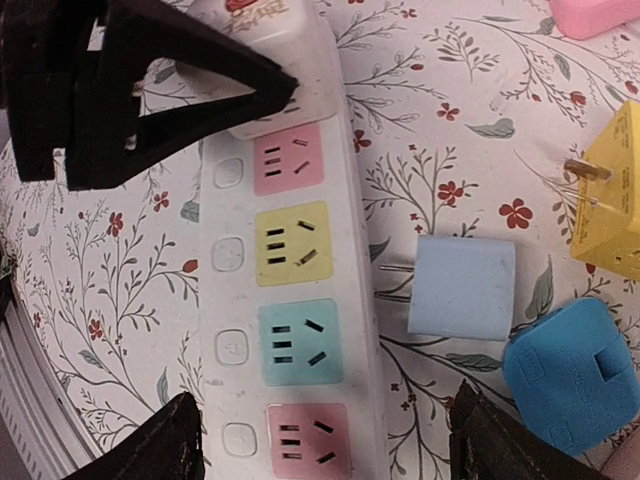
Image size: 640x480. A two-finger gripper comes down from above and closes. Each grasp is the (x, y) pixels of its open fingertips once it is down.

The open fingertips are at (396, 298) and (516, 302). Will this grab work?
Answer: Yes

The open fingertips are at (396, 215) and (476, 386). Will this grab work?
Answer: Yes

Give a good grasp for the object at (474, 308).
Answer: [[392, 286], [520, 288]]

